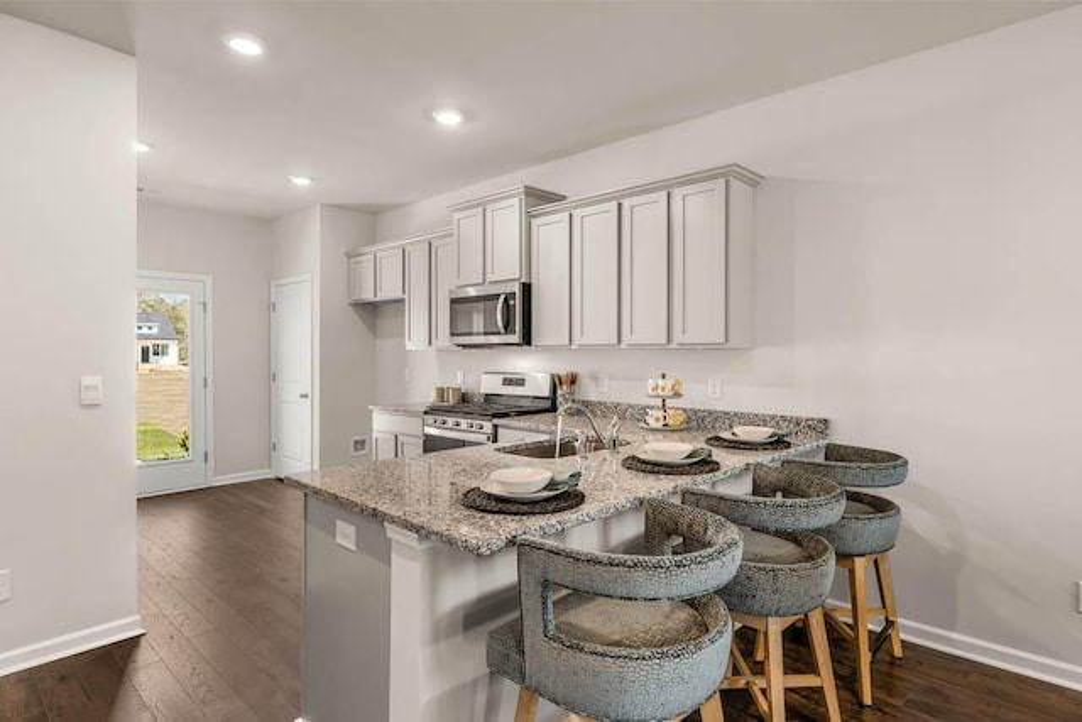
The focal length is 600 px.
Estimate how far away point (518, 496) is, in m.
1.735
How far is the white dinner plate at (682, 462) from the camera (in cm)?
226.0
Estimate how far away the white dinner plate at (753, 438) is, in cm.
287.3
